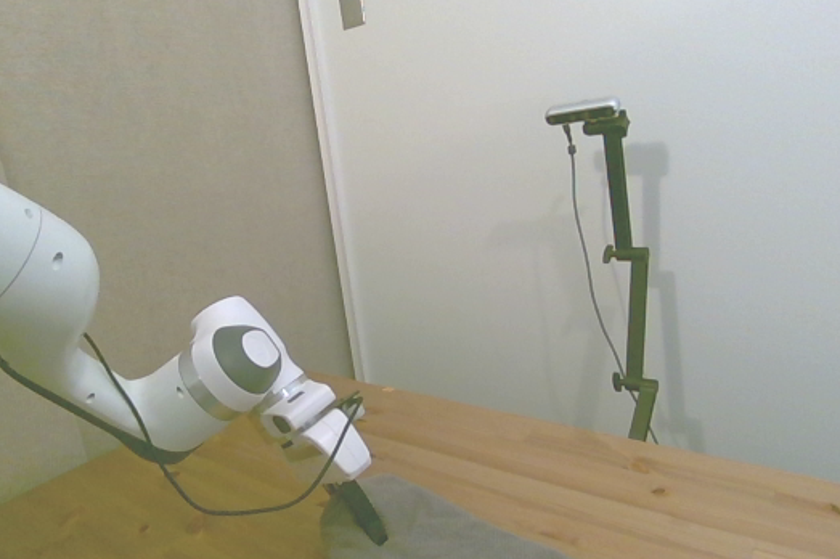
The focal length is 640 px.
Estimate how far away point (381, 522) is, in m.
0.769
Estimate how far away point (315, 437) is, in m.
0.693
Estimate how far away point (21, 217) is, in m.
0.481
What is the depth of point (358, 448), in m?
0.700
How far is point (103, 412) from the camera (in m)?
0.633
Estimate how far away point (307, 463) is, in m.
0.782
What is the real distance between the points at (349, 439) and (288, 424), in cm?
7.0
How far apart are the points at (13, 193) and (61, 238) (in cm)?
4.7
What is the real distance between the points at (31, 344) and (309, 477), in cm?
39.7
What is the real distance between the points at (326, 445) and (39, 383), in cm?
28.7
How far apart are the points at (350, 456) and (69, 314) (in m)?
0.325
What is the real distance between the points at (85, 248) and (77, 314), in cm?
5.6
